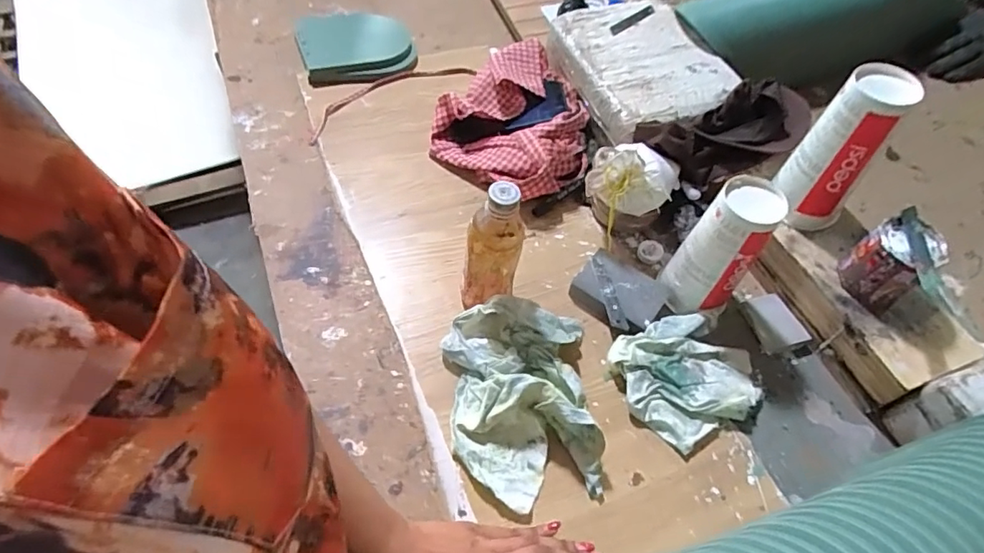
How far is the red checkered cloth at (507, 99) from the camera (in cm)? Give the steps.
Opposite edges: (527, 39), (526, 200)
Real span ≈ 22.6 cm
Span in the image = √((527 - 526)² + (200 - 39)²) = 161 px
Focal length ≈ 540 px
Depth = focal length · real span / span in the image = 540 · 22.6 / 161 = 75.8 cm
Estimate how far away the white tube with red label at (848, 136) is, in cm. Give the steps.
Opposite edges: (901, 68), (788, 225)
Real span ≈ 20.8 cm
Span in the image = √((901 - 788)² + (225 - 68)²) = 193 px
Depth = focal length · real span / span in the image = 540 · 20.8 / 193 = 58.2 cm
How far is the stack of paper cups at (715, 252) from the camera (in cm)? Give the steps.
Opposite edges: (768, 180), (674, 312)
Real span ≈ 17.4 cm
Span in the image = √((768 - 674)² + (312 - 180)²) = 162 px
Depth = focal length · real span / span in the image = 540 · 17.4 / 162 = 58.0 cm
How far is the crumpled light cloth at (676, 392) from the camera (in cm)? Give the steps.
Opposite edges: (626, 335), (687, 455)
Real span ≈ 14.3 cm
Span in the image = √((687 - 626)² + (455 - 335)²) = 135 px
Depth = focal length · real span / span in the image = 540 · 14.3 / 135 = 57.2 cm
